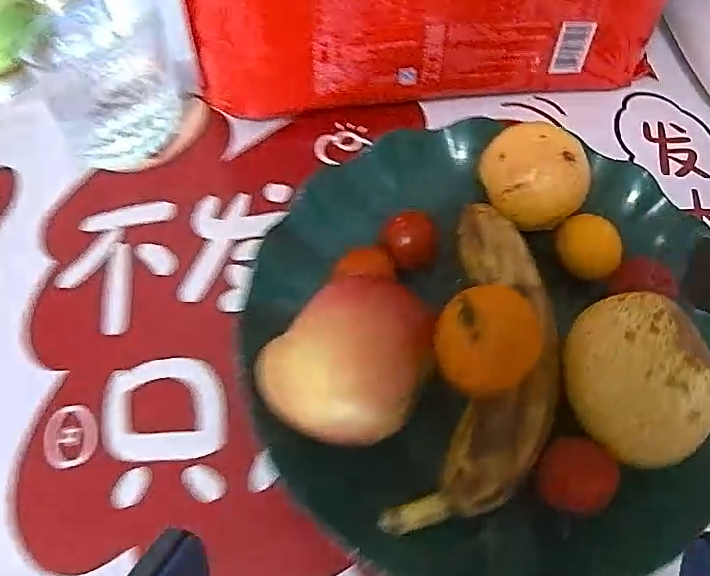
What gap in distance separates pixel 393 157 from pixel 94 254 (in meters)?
0.168

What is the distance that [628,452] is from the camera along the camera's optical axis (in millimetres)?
212

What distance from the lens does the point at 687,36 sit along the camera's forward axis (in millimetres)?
368

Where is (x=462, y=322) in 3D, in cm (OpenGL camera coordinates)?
(3.7, -1.2, -20.9)

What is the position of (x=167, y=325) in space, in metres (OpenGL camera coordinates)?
(-0.092, -0.016, -0.291)

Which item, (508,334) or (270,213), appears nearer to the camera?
(508,334)

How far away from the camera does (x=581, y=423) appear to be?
22.7cm

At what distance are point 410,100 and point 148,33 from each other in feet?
0.522

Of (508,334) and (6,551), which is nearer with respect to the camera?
(508,334)

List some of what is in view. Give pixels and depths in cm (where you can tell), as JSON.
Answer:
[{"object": "glass", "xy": [113, 75]}, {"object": "green plate", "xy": [521, 562], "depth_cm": 21.0}]

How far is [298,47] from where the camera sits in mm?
309

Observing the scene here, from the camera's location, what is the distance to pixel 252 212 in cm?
32.5

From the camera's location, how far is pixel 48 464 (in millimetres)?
255

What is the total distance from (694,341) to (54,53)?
39.8 cm

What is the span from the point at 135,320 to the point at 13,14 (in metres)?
0.264

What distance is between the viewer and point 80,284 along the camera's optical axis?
1.005 feet

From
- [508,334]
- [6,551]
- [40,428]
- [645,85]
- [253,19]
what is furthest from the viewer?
[645,85]

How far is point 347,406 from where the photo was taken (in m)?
0.207
